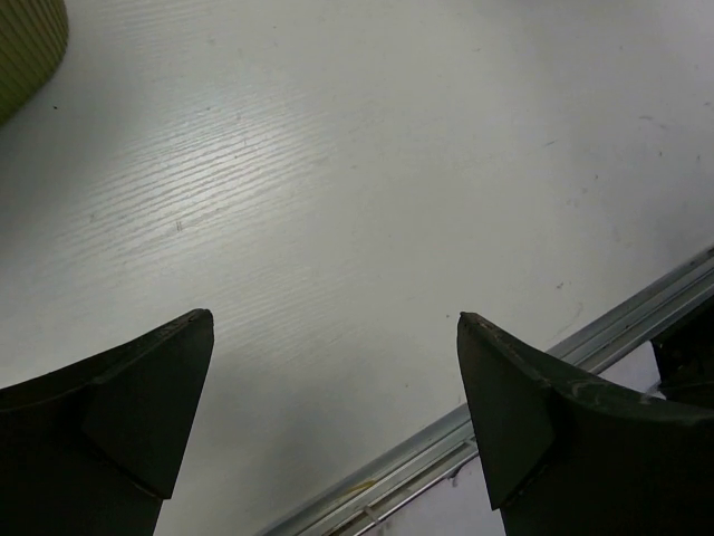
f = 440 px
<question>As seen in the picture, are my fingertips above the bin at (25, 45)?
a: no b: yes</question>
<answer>a: no</answer>
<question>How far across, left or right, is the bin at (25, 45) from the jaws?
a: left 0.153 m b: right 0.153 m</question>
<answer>a: left 0.153 m</answer>
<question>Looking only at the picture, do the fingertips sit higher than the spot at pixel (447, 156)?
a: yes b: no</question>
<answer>b: no</answer>
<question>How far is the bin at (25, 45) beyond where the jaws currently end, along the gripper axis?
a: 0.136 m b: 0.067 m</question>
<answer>a: 0.136 m</answer>
